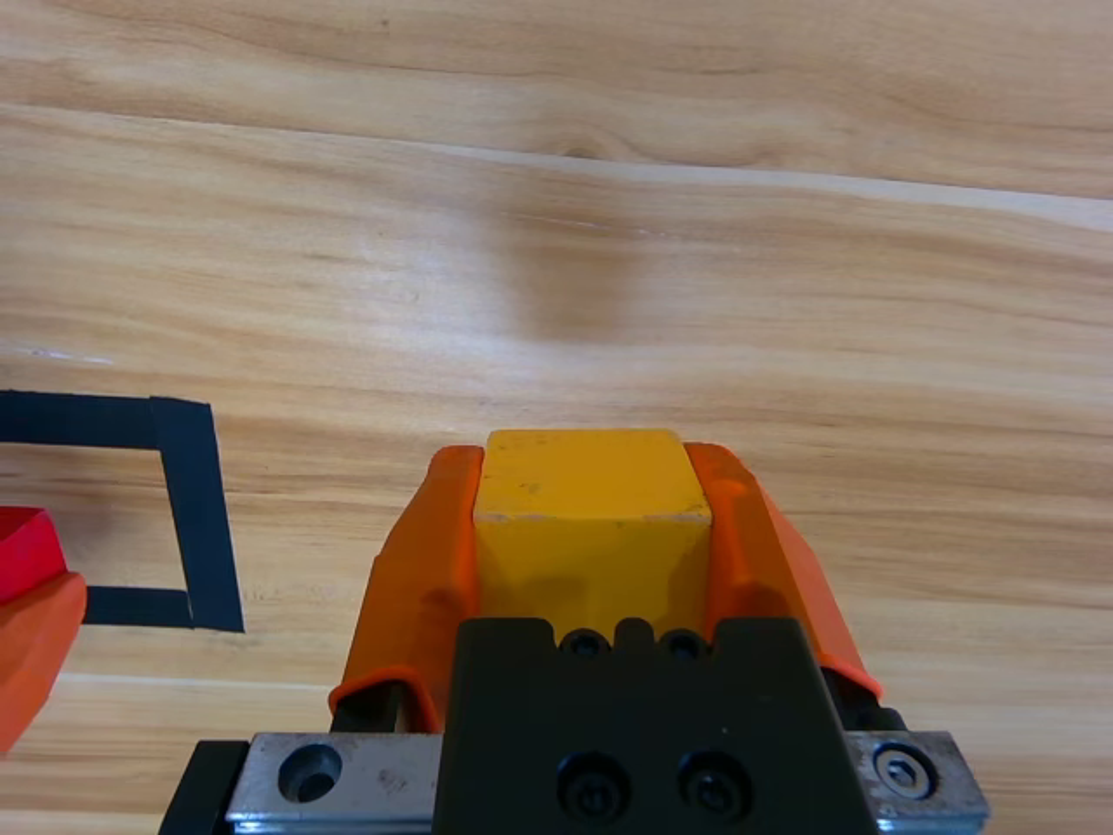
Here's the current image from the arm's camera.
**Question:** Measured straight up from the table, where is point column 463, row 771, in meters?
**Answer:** 0.167 metres

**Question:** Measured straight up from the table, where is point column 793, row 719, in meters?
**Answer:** 0.162 metres

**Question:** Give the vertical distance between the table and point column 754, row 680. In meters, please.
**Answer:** 0.157 metres

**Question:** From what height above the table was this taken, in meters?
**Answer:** 0.210 metres

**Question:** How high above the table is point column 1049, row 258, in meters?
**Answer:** 0.000 metres

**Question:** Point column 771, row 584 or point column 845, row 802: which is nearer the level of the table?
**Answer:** point column 771, row 584

